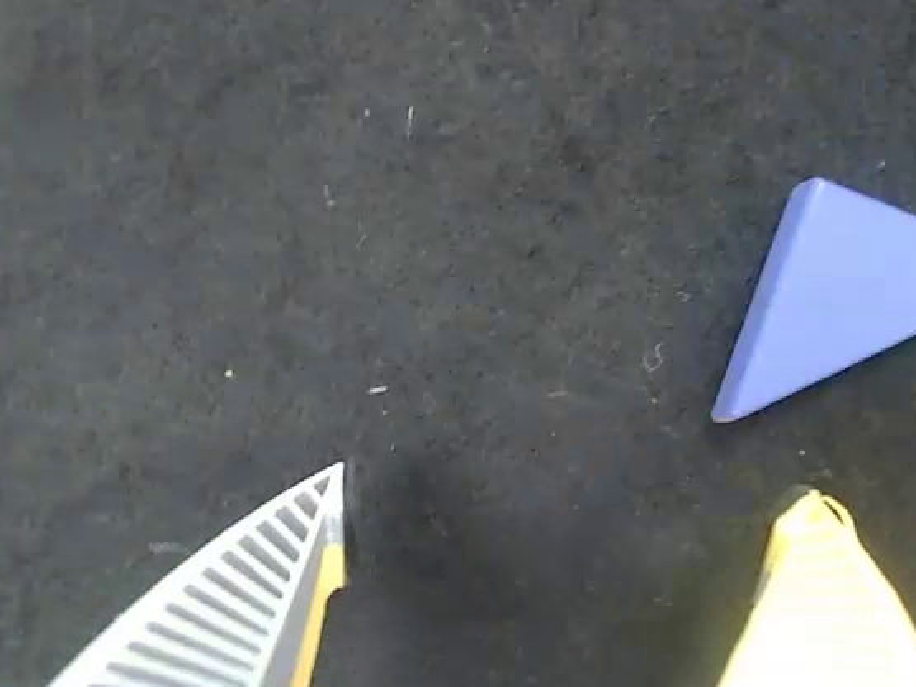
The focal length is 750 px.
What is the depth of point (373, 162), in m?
0.142
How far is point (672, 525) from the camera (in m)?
0.145
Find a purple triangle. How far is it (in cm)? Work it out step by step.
Position in the image: (831, 291)
Edges: (753, 294), (893, 345)
Size in pixels = sqrt((893 - 753)**2 + (345 - 294)**2) = 149 px
Actual size ~ 2.6 cm
Depth = focal length * actual size / size in pixels = 750 * 2.6 / 149 = 13.1 cm
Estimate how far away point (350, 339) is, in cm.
14.2
